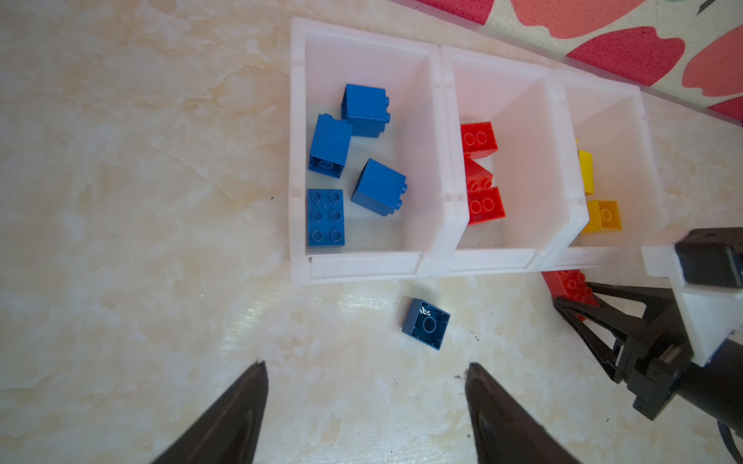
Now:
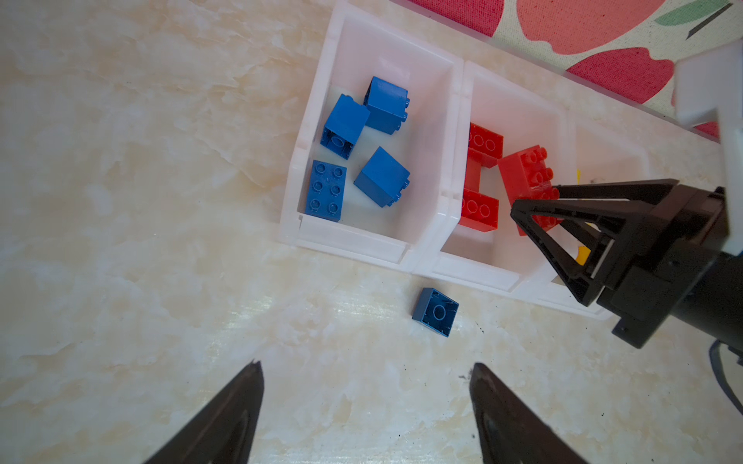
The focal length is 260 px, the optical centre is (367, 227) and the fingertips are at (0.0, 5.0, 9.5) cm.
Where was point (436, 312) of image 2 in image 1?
[426, 324]
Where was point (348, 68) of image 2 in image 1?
[320, 82]
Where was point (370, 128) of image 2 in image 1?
[355, 136]
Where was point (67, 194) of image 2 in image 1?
[39, 222]
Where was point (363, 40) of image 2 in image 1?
[331, 52]
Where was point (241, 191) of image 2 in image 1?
[219, 208]
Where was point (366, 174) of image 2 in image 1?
[363, 192]
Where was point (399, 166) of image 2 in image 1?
[394, 172]
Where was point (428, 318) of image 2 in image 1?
[418, 331]
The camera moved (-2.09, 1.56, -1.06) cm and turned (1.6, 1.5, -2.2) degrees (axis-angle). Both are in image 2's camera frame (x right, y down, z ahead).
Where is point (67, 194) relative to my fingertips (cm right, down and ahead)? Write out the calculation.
Match in image 1: (39, 222)
Lens distortion: small
Without the rotation = (39, 222) rotated by (-1.6, -1.5, 2.2) degrees = (21, 216)
Parallax in x = 21 - 67 = -46 px
Pixels from centre = 21 - 367 = -346 px
Depth = (focal length * move right - pixels from centre * move ahead) / parallax = (260 * (-2.09) - (-346) * (-1.06)) / (-46) = (-543.4 - 366.76) / (-46) = -910.16 / (-46) = 19.8 cm
Right of the camera = (x - centre x) * depth / focal length = (67 - 367) * 19.8 / 260 = -22.8 cm
Down from the camera = (y - centre y) * depth / focal length = (194 - 227) * 19.8 / 260 = -2.5 cm
Offset = (right, down, depth) - fingertips = (-22.8, -2.5, 19.8) - (0.0, 5.0, 9.5) = (-22.8, -7.5, 10.3) cm
Would closing now pinch that exact spot? no
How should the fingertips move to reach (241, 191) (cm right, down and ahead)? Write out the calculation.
Match in image 1: (219, 208)
Lens distortion: small
Without the rotation = (219, 208) rotated by (-1.6, -1.5, 2.2) degrees = (211, 209)
Parallax in x = 211 - 241 = -30 px
Pixels from centre = 211 - 367 = -156 px
Depth = (focal length * move right - pixels from centre * move ahead) / parallax = (260 * (-2.09) - (-156) * (-1.06)) / (-30) = (-543.4 - 165.36) / (-30) = -708.76 / (-30) = 23.6 cm
Right of the camera: about -11.4 cm
Down from the camera: about -3.1 cm
Offset = (right, down, depth) - fingertips = (-11.4, -3.1, 23.6) - (0.0, 5.0, 9.5) = (-11.4, -8.1, 14.1) cm
Would closing now pinch that exact spot? no
